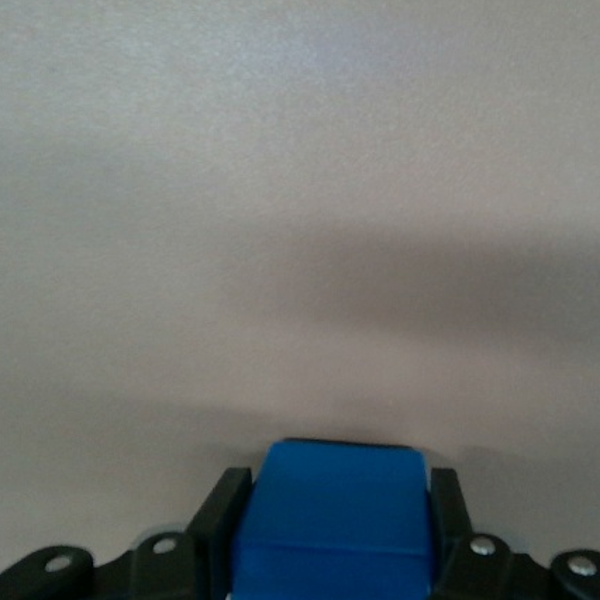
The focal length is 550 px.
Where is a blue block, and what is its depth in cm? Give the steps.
Location: (334, 538)
Opposite edges: (234, 538), (430, 538)
Span in the image = 430 − 234 = 196 px
Physical span ≈ 4.6 cm
Depth = focal length × physical span ÷ span in the image = 550 × 4.6 ÷ 196 = 12.9 cm
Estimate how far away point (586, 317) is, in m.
0.165
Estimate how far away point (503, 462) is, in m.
0.178
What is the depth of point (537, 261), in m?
0.162
